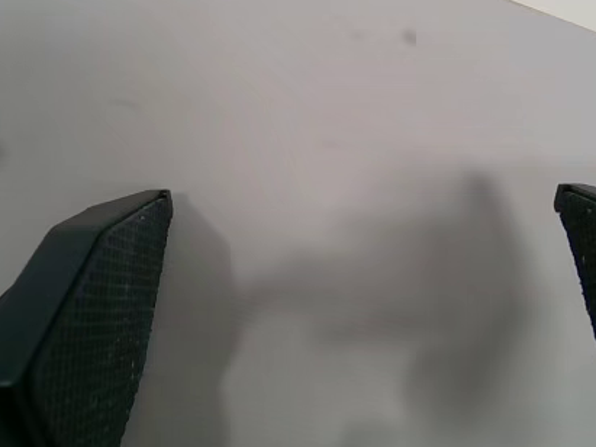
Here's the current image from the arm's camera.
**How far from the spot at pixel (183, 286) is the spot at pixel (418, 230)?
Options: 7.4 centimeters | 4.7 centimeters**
4.7 centimeters

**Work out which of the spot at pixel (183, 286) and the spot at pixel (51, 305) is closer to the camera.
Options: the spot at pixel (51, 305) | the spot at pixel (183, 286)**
the spot at pixel (51, 305)

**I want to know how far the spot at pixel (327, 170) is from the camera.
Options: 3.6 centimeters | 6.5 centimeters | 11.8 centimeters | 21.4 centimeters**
11.8 centimeters

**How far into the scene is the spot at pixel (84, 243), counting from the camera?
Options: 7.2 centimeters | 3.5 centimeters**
7.2 centimeters

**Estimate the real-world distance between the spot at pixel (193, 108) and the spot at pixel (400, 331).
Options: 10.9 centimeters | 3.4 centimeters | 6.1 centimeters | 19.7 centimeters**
6.1 centimeters

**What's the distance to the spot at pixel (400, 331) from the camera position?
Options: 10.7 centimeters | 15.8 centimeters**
10.7 centimeters

